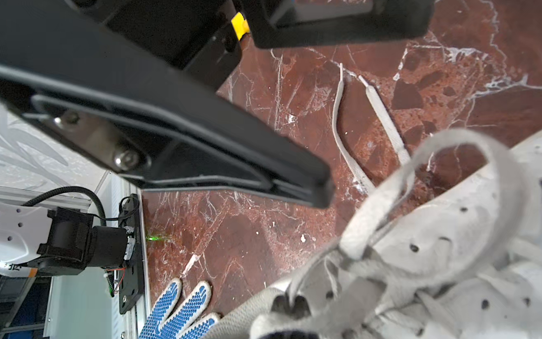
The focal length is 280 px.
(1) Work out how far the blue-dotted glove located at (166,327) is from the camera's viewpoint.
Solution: about 38.9 centimetres
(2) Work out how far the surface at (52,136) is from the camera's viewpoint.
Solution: about 8.1 centimetres
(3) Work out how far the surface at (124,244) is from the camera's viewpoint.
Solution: about 50.7 centimetres
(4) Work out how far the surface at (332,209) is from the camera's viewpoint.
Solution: about 24.9 centimetres
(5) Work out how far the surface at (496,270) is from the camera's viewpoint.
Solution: about 10.2 centimetres
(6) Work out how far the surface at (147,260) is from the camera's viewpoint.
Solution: about 48.9 centimetres
